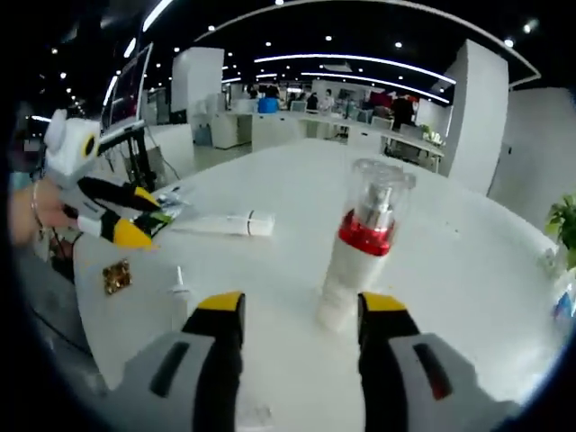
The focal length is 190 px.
Give me the depth of the pump bottle at pixel [361, 247]. Report lengths in inches. Reply in plain English. Answer: Estimated at 4.3 inches.
In this picture, how far from the camera is the white tube at pixel [225, 223]? Report lengths in inches. Reply in plain English. Answer: Roughly 11.2 inches from the viewpoint.
Give the depth of the point at [208, 175] relative to the camera. Report lengths in inches. Reply in plain English. Answer: Roughly 19.5 inches.
Which is the far one, the point at [352, 253] or the point at [282, 346]? Reply in plain English. Answer: The point at [282, 346] lies farther out.
Let me check the distance from the white tube at pixel [225, 223] to the pump bottle at pixel [361, 247]. Report lengths in inches. Reply in plain English. Answer: Approximately 9.2 inches.
Compare the depth of the point at [297, 264] and the point at [232, 206]. Which is farther? Reply in plain English. Answer: The point at [232, 206] is further.
